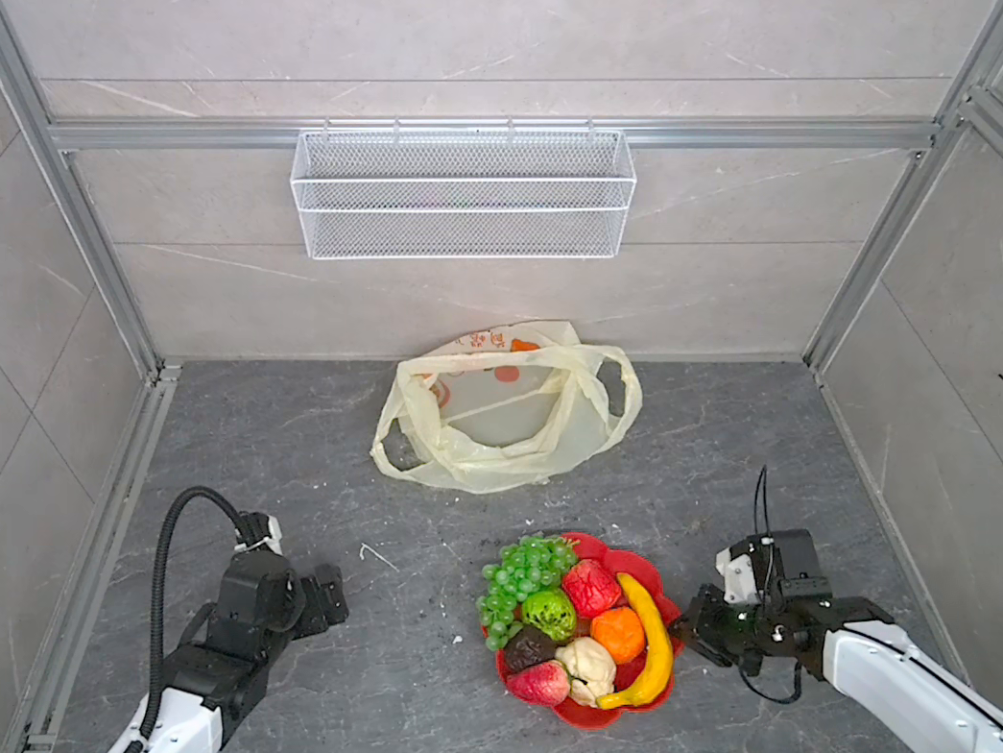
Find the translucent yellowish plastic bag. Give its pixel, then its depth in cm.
(511, 405), 116.1 cm
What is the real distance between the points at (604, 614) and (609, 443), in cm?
28.9
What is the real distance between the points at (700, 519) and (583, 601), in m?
0.258
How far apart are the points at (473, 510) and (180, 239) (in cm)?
61.1
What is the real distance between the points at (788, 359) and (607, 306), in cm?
36.2
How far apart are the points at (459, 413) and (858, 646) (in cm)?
68.1
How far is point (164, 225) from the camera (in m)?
1.060
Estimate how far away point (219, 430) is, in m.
1.137
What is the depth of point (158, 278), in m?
1.136
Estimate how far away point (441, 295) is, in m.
1.173
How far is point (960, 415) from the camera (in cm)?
94.4
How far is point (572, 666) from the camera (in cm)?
82.5
